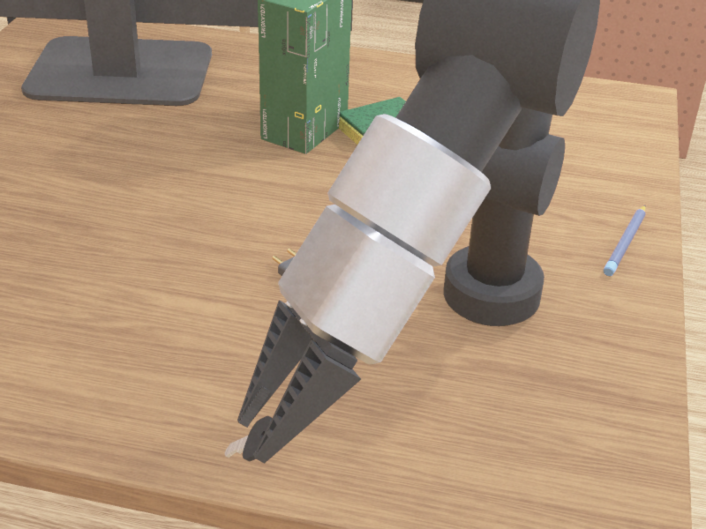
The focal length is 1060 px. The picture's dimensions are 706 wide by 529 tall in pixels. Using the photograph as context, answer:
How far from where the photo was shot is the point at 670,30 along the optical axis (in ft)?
7.78

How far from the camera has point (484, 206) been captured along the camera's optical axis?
92.6cm

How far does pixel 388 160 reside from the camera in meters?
0.53

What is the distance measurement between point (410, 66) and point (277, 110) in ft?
0.91

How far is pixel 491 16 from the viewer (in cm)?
52.1

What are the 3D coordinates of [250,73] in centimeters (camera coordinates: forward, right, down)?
(137.3, -13.4, -24.8)

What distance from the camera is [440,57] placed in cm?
53.9

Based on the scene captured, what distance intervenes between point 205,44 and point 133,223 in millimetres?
414

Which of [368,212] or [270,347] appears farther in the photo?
[270,347]

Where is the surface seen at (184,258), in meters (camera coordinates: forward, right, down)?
(1.043, -0.167, -0.006)

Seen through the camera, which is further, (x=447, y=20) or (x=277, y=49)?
(x=277, y=49)

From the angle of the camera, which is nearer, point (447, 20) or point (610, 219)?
point (447, 20)

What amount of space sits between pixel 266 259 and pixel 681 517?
1.510 ft

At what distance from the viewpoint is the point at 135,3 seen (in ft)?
4.27

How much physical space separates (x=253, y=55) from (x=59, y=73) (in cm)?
25.5

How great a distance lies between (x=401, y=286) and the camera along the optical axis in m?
0.52

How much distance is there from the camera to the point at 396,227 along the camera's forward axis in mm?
524
